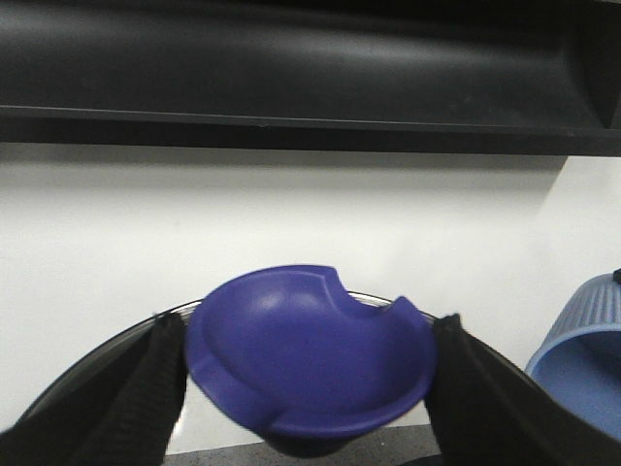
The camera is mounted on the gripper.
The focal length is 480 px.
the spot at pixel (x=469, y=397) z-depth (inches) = 3.5
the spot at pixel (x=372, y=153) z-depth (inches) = 16.7
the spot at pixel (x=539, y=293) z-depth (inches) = 19.6
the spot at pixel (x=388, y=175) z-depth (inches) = 17.0
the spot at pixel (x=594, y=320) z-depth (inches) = 7.7
